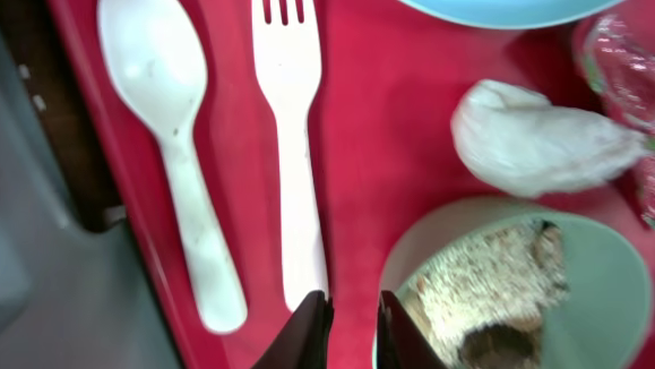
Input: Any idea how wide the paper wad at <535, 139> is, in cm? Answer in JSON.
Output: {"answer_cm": 4}
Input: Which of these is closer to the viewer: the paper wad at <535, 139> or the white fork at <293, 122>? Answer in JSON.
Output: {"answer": "paper wad"}
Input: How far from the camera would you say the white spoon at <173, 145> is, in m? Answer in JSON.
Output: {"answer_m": 0.14}
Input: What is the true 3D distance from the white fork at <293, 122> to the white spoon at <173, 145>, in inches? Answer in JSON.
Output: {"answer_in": 2}
